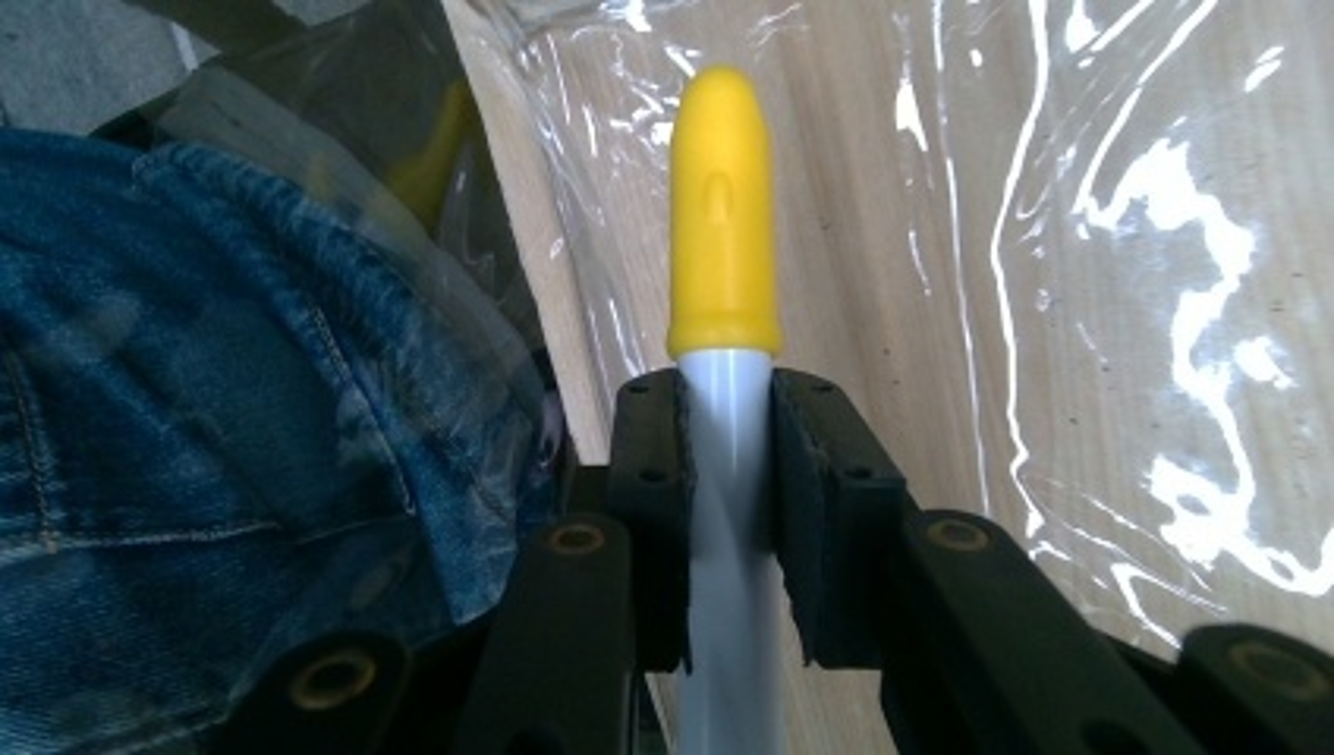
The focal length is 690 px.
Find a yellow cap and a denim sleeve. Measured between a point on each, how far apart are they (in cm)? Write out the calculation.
Yellow cap: at (725, 221), depth ≈ 12.2 cm
Denim sleeve: at (190, 391), depth ≈ 19.3 cm
Gap across the image ≈ 14.9 cm
Depth gap = 19.3 − 12.2 = 7.1 cm
Distance = √(gap across the image² + depth gap²) = √(14.9² + 7.1²) = 16.5 cm
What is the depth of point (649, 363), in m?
0.19
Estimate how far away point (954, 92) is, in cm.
16.9
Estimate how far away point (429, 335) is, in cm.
24.6
